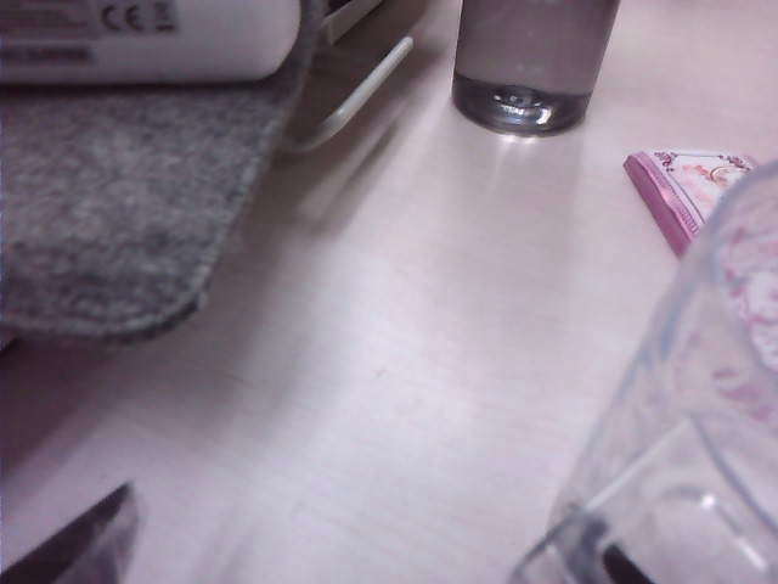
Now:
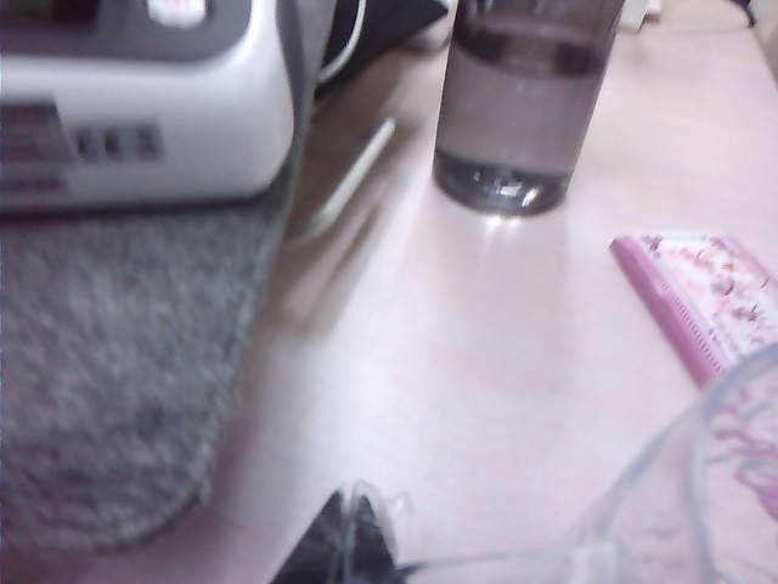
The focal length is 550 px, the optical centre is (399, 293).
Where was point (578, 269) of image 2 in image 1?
[589, 184]
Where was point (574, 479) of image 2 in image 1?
[562, 364]
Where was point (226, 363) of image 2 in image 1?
[228, 209]
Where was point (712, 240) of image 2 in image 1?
[730, 158]
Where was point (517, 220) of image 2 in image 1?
[534, 139]
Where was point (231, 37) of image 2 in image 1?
out of view
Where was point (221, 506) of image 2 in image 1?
[234, 368]
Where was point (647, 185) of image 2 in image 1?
[672, 109]
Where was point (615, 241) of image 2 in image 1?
[630, 158]
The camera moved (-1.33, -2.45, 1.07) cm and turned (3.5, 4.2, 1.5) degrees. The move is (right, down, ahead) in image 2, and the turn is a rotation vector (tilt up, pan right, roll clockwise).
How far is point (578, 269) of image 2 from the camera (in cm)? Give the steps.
In image 1: (589, 184)
Lens distortion: small
Corrected for the turn = (589, 184) rotated by (-3.5, -4.2, -1.5) degrees = (541, 216)
Shift in y = 216 - 269 = -53 px
Pixels from centre = 216 - 293 = -77 px
Depth = (focal length * move down - pixels from centre * move ahead) / shift = (550 * (-2.45) - (-77) * 1.07) / (-53) = (-1347.5 - (-82.39)) / (-53) = -1265.11 / (-53) = 23.9 cm
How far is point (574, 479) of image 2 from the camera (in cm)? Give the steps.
In image 1: (562, 364)
Lens distortion: small
Corrected for the turn = (562, 364) rotated by (-3.5, -4.2, -1.5) degrees = (523, 393)
Shift in y = 393 - 479 = -86 px
Pixels from centre = 393 - 293 = 100 px
Depth = (focal length * move down - pixels from centre * move ahead) / shift = (550 * (-2.45) - 100 * 1.07) / (-86) = (-1347.5 - 107) / (-86) = -1454.5 / (-86) = 16.9 cm
